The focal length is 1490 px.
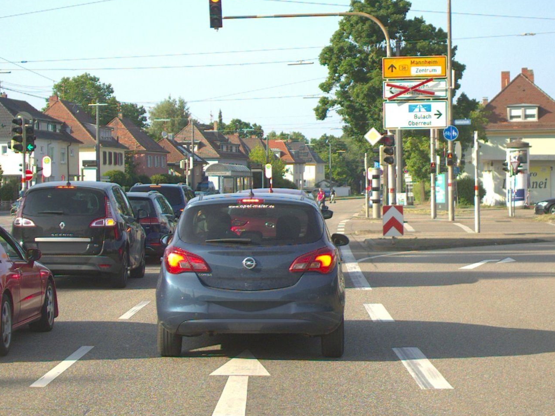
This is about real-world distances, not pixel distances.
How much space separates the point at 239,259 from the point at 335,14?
111ft

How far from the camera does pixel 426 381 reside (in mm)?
11880

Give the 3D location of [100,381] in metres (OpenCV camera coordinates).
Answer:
(-1.38, 1.35, 11.60)

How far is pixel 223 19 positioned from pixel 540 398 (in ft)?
119

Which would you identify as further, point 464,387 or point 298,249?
point 298,249

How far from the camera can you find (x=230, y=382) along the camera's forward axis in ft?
37.8

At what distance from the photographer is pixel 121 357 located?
13.3 m

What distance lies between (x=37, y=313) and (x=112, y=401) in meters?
3.95

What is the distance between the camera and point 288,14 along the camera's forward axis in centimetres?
4638

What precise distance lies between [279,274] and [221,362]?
98cm

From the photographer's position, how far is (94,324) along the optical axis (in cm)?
1638

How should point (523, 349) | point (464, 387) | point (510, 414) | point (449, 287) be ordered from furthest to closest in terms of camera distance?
point (449, 287)
point (523, 349)
point (464, 387)
point (510, 414)

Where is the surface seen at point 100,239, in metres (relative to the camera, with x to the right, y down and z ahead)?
(-2.63, 0.47, 22.06)

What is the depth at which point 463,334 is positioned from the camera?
15774 millimetres

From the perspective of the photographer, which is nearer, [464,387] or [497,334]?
[464,387]

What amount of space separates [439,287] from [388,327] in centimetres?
665

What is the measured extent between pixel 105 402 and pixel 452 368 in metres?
3.52

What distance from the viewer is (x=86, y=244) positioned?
2225 cm

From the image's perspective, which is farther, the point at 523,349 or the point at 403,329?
the point at 403,329

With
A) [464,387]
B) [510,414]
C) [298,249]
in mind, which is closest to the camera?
[510,414]

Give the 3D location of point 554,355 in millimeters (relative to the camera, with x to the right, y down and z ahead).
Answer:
(2576, 1366, 13853)

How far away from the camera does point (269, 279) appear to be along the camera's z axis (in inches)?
503

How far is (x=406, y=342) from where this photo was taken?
49.0 ft
